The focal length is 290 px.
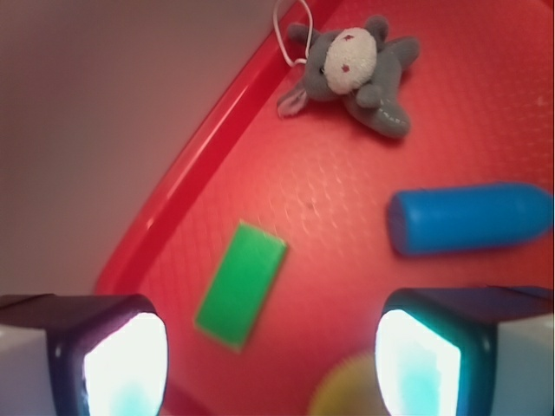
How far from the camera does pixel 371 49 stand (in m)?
0.142

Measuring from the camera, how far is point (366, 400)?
0.446ft

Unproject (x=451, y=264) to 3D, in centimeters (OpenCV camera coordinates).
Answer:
(10.9, 3.1, 16.1)

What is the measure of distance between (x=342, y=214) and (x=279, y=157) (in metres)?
0.055

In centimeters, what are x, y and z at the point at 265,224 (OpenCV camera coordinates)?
(0.1, 0.8, 18.4)

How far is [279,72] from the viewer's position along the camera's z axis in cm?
19.1

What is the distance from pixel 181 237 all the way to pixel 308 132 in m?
0.109

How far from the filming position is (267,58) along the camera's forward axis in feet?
0.607

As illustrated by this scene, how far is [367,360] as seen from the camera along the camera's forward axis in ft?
0.467

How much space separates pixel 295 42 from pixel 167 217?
0.144 metres

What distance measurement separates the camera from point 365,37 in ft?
0.464

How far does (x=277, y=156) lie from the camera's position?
0.618ft

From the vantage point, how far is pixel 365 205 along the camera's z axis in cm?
17.4

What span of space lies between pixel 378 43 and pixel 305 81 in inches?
1.73

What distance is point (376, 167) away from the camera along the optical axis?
17.6 cm

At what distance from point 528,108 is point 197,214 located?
0.228 metres

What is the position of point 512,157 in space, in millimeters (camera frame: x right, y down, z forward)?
(154, -34, 164)

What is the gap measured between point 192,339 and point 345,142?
0.159 m
